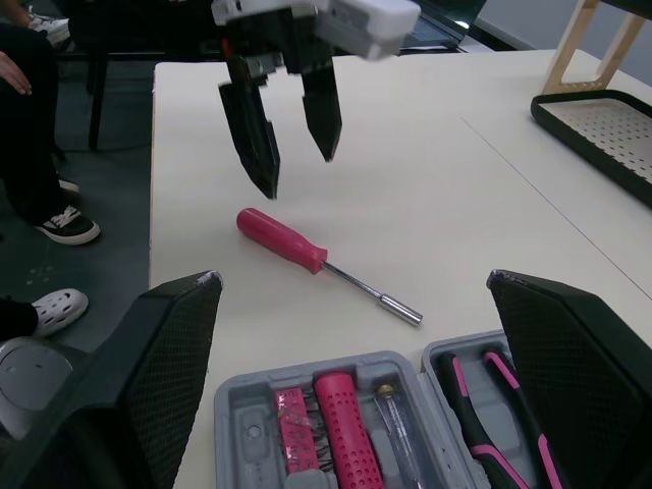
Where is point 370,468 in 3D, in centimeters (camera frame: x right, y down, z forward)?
(2.3, 11.5, 20.5)

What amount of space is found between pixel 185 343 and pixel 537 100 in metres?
0.584

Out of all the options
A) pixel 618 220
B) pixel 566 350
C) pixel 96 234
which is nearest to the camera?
pixel 566 350

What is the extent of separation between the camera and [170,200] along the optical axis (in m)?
0.383

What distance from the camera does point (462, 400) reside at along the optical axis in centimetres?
23.3

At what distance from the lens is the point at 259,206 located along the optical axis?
0.376m

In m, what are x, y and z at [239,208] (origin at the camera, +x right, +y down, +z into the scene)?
(-0.081, -0.035, 0.373)

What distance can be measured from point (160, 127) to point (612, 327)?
1.657 ft

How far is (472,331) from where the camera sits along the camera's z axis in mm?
287

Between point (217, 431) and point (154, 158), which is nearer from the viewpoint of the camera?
point (217, 431)

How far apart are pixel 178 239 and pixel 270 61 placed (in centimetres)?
17.3

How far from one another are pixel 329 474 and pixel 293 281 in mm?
144

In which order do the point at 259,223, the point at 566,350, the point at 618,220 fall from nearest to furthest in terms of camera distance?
the point at 566,350 → the point at 259,223 → the point at 618,220

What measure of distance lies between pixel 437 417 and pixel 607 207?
32.1cm

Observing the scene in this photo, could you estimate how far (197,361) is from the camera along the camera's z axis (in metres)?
0.083

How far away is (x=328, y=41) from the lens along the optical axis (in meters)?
0.222

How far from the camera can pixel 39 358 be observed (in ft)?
1.014

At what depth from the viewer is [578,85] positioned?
534mm

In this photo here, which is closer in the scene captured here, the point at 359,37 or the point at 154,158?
the point at 359,37

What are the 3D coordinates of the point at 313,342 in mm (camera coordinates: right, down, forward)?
(-9, 67, 276)

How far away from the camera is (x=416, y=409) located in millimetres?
226

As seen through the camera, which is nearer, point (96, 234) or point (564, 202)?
point (564, 202)

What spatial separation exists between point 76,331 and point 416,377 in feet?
3.425
